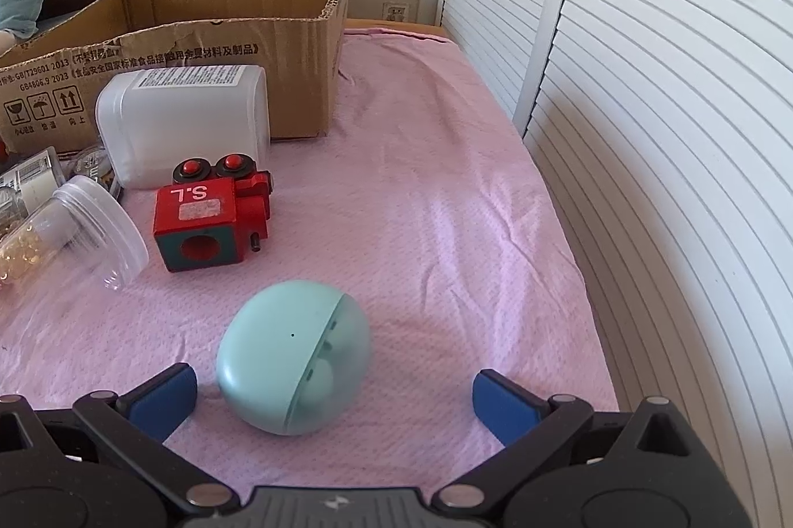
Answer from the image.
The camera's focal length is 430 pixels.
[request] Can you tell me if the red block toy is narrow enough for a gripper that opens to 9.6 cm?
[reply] Yep
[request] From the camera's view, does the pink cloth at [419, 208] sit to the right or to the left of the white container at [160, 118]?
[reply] right
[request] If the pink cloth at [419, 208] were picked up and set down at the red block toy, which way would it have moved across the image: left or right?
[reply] left
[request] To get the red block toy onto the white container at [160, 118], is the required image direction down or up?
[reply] up
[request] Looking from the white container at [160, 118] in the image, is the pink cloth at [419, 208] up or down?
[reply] down
